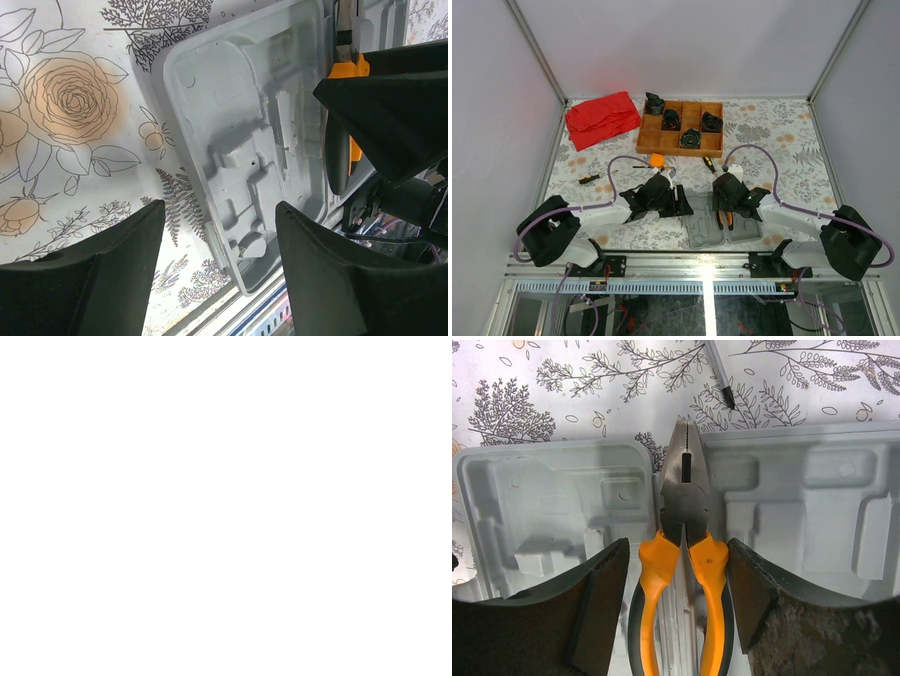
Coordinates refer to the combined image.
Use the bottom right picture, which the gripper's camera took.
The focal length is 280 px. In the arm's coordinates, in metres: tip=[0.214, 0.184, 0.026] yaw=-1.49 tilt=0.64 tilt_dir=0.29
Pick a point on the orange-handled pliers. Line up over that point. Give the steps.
Orange-handled pliers: pixel (709, 558)
Where the gripper would land: (677, 545)
Error right in the image: about 0.019 m
Error up in the image: about 0.001 m
Image right, in the arm's axes = (cos(yaw), sin(yaw)) = (cos(-1.49), sin(-1.49)) = (0.081, -0.997)
Image up, in the arm's axes = (-sin(yaw), cos(yaw)) = (0.997, 0.081)
Move = error right * image right + error up * image up = 0.019 * (0.081, -0.997) + 0.001 * (0.997, 0.081) = (0.003, -0.019) m
Target = tip + move = (0.214, 0.184) + (0.003, -0.019) = (0.217, 0.165) m
Length of the move = sqrt(0.003^2 + (-0.019)^2) = 0.019 m
Already lined up (within 0.02 m)? 0.019 < 0.02, so yes
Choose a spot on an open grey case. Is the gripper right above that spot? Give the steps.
Open grey case: pixel (557, 508)
Where the gripper would land: (677, 545)
Error right in the image: about -0.080 m
Error up in the image: about 0.015 m
Image right, in the arm's axes = (cos(yaw), sin(yaw)) = (cos(-1.49), sin(-1.49)) = (0.081, -0.997)
Image up, in the arm's axes = (-sin(yaw), cos(yaw)) = (0.997, 0.081)
Move = error right * image right + error up * image up = -0.080 * (0.081, -0.997) + 0.015 * (0.997, 0.081) = (0.008, 0.081) m
Target = tip + move = (0.214, 0.184) + (0.008, 0.081) = (0.222, 0.265) m
Length of the move = sqrt(0.008^2 + 0.081^2) = 0.081 m
Lined up (within 0.02 m)? 0.081 >= 0.02, so no
